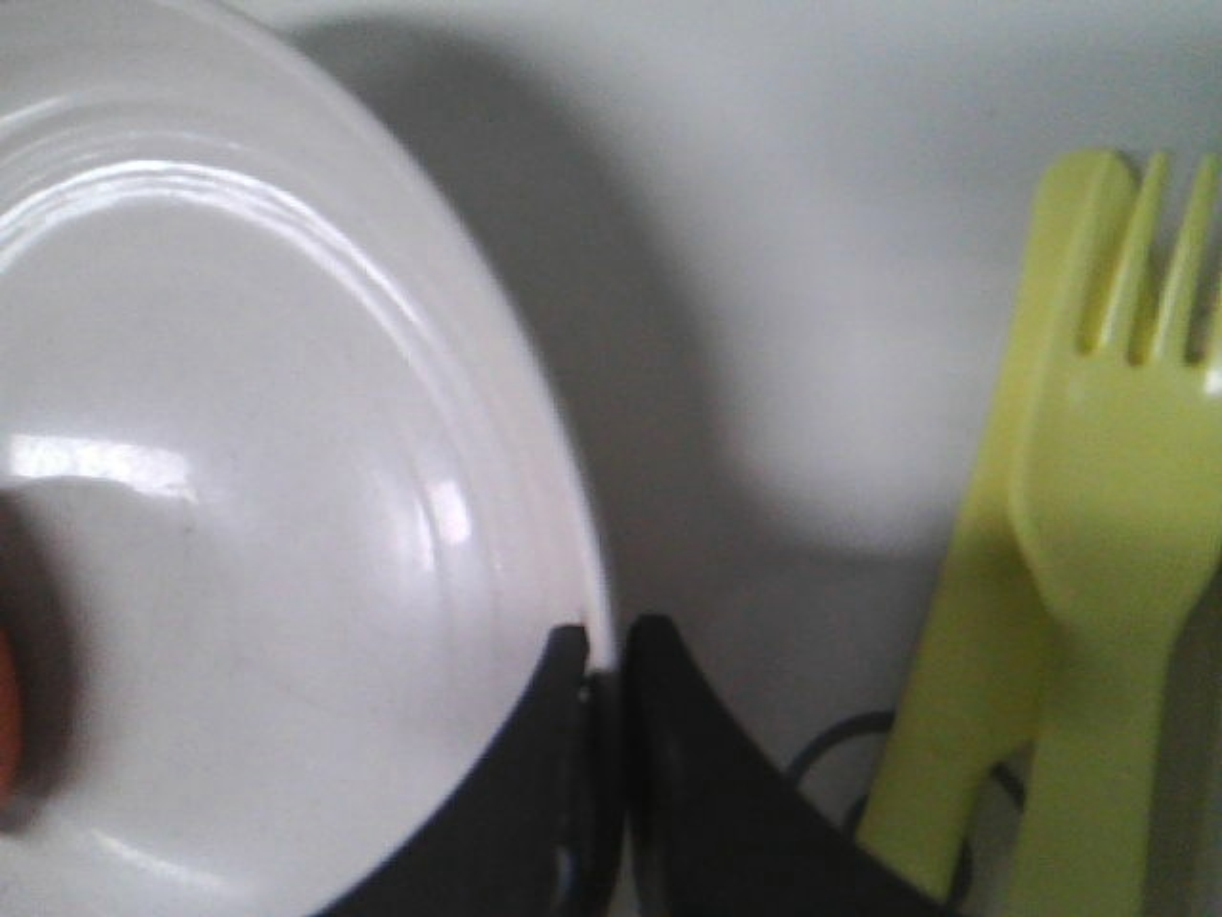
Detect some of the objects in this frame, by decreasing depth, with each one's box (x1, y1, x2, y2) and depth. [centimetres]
white plate: [0, 0, 611, 917], 15.4 cm
yellow plastic fork: [857, 151, 1136, 900], 11.7 cm
yellow plastic fork: [1006, 155, 1222, 917], 11.1 cm

